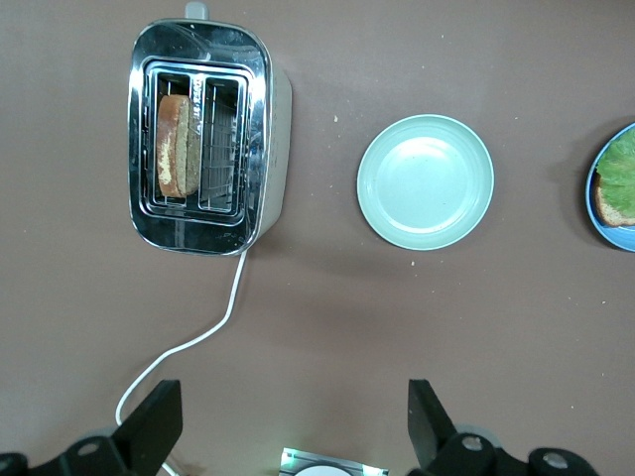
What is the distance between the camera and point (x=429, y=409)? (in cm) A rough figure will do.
Approx. 12 cm
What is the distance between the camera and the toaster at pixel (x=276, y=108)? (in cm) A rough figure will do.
Approx. 44 cm
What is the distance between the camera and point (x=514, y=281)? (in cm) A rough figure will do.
Approx. 61 cm
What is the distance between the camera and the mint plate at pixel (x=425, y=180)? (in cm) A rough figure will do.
Approx. 58 cm
